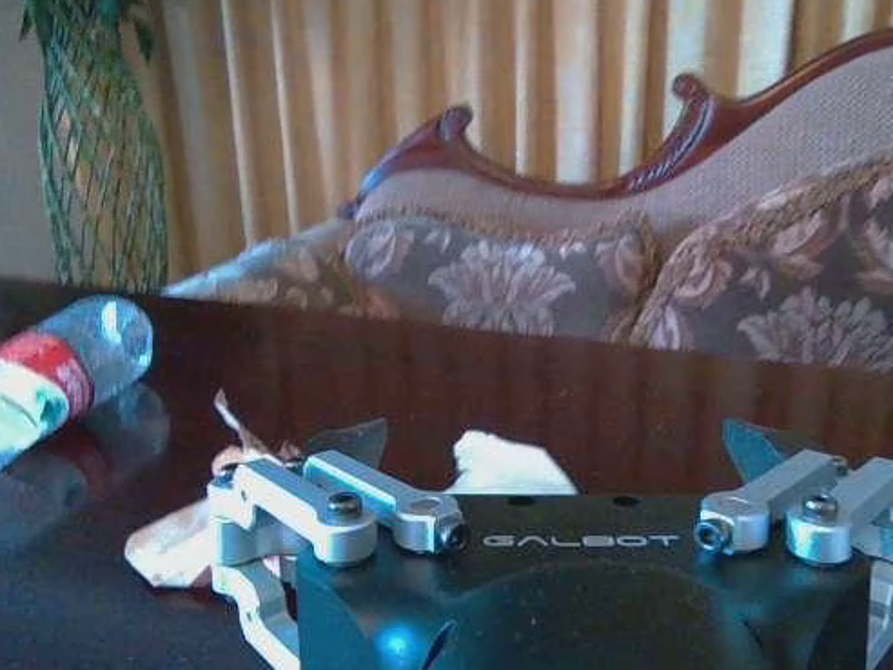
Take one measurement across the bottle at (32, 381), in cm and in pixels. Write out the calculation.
Real span ≈ 6.2 cm
Endpoints: (7, 342), (62, 427)
Apparent span = √((62 - 7)² + (427 - 342)²) = 101 px
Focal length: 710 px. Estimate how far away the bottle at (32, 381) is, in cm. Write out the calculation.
Distance = focal length · real span / apparent span = 710 · 6.2 / 101 = 43.6 cm
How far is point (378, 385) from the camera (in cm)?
49.7
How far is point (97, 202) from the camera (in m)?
2.009
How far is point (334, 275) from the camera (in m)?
1.605
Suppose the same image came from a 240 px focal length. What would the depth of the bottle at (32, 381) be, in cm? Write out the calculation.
Distance = focal length · real span / apparent span = 240 · 6.2 / 101 = 14.7 cm
